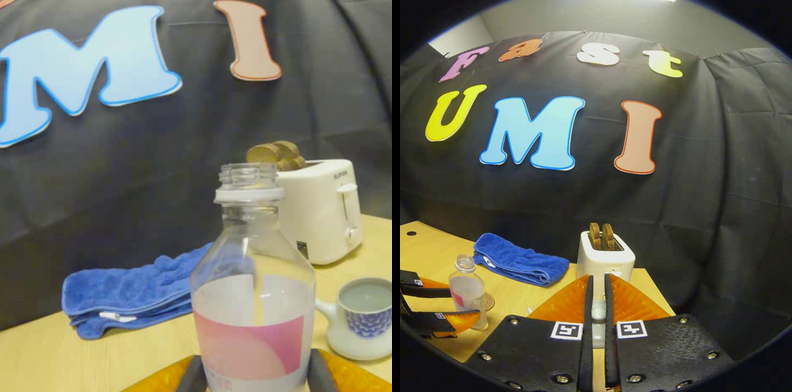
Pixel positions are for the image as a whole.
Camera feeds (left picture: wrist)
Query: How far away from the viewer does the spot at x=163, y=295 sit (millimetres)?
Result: 383 mm
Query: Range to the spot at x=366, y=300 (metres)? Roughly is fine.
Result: 0.19 m
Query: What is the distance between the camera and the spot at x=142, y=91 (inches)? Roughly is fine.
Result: 18 in
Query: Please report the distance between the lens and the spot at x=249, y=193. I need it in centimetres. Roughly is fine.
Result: 11 cm
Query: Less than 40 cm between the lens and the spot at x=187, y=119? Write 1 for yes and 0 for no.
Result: 0
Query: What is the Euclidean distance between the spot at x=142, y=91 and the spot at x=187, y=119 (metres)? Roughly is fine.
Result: 0.11 m
